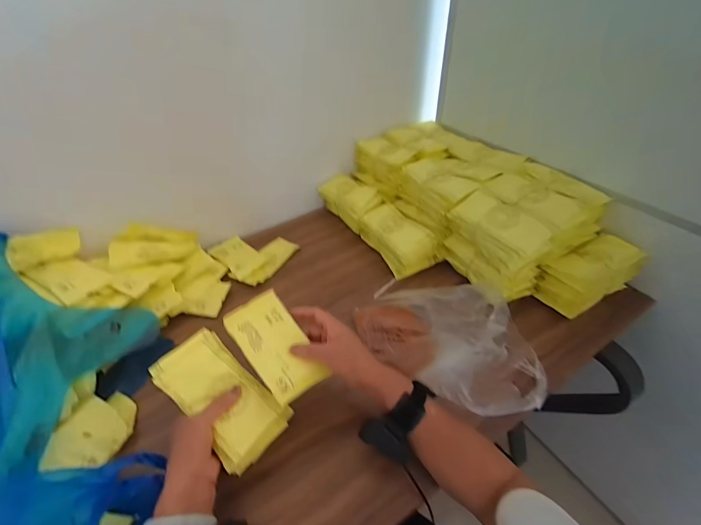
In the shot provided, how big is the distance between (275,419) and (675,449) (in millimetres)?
1037

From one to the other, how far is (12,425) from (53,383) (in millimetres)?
68

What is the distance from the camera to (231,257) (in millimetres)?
772

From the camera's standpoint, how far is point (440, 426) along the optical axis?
16.40 inches

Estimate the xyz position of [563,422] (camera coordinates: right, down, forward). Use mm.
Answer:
(724, 544, 1085)

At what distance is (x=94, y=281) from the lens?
604 mm

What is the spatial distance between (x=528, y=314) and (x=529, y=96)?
1.575 ft

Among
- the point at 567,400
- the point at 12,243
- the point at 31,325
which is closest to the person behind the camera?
the point at 31,325

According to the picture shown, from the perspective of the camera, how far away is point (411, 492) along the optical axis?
0.443m

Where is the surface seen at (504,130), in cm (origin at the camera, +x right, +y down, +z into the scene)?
(38.8, -33.2, 80.5)

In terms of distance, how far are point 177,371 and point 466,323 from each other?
45.2cm

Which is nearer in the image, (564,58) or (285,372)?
(285,372)

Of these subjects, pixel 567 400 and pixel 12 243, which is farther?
pixel 567 400

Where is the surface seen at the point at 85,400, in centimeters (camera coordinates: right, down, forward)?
(-41.6, 21.7, 50.0)

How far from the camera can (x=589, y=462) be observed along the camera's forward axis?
106.3 centimetres

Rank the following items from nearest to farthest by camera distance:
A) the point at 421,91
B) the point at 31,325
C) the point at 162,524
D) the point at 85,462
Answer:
the point at 162,524 → the point at 85,462 → the point at 31,325 → the point at 421,91

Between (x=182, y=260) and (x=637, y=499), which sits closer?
(x=182, y=260)

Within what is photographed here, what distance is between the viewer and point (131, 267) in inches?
26.05

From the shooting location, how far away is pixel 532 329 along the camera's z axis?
64.9cm

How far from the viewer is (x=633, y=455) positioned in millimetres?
918

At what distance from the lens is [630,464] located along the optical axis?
94.4 cm

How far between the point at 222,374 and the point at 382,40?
2.965 feet

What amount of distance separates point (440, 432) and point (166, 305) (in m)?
0.551
